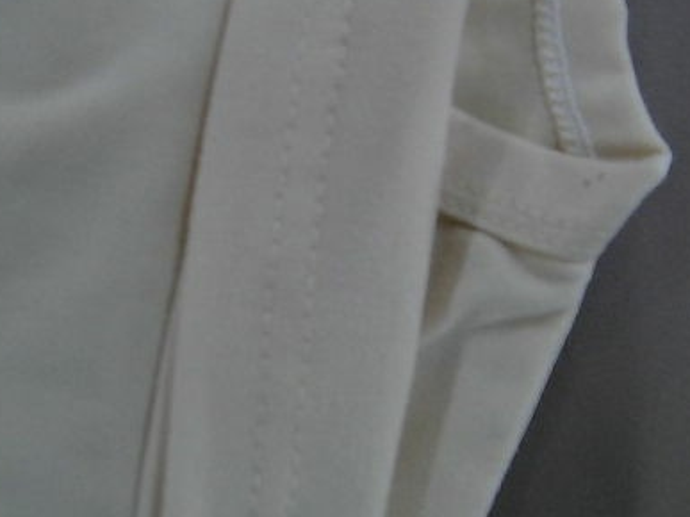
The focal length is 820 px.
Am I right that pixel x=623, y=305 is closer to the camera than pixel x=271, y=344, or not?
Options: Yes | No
No

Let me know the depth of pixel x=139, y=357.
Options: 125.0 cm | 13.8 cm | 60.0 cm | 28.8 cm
13.8 cm

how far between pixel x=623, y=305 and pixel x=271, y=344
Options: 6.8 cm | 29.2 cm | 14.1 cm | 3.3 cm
6.8 cm

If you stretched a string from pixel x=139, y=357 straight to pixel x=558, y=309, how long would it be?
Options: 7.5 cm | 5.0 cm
7.5 cm

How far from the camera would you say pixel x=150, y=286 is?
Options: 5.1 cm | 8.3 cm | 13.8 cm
13.8 cm

